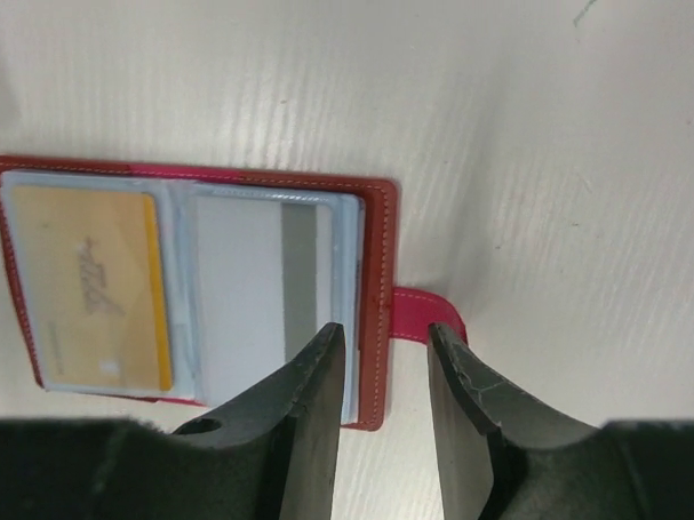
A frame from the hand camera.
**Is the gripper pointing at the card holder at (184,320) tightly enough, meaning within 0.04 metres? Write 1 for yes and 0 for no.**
0

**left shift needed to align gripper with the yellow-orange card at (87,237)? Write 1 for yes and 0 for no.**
1

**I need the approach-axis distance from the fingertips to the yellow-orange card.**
around 0.049 metres

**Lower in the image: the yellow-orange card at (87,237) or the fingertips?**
the fingertips

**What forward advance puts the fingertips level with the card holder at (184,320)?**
around 0.029 metres

